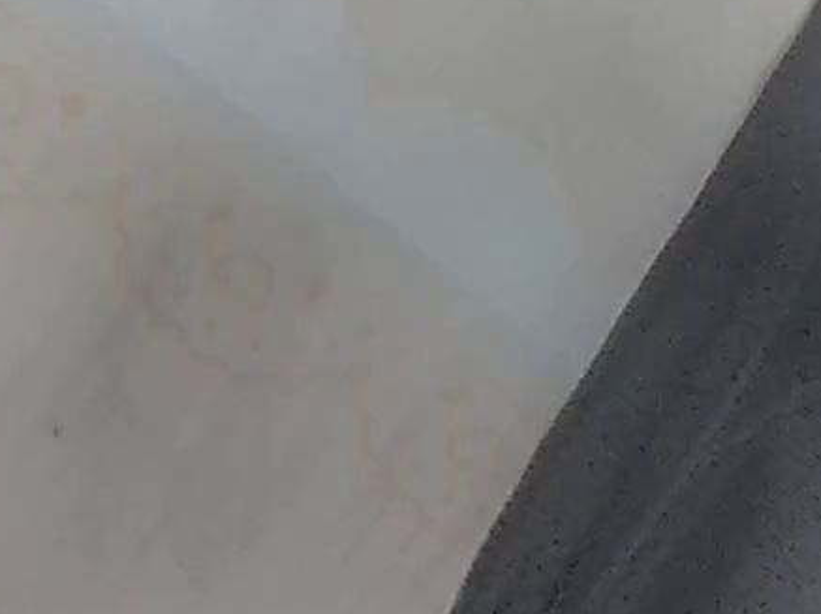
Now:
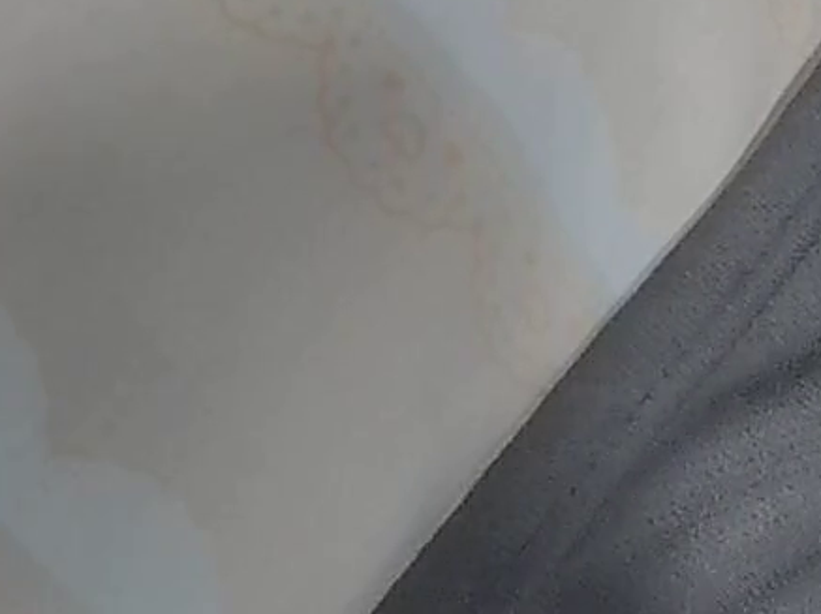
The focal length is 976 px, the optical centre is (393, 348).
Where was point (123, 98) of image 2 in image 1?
out of view
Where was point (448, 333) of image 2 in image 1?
out of view
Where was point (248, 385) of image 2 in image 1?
out of view
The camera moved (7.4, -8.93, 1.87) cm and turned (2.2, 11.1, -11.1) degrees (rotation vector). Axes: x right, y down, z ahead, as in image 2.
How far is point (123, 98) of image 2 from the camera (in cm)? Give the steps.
In image 1: out of view, so can't triangulate
Estimated depth ≈ 10.3 cm
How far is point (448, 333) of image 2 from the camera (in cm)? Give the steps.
In image 1: out of view, so can't triangulate
Estimated depth ≈ 12.2 cm
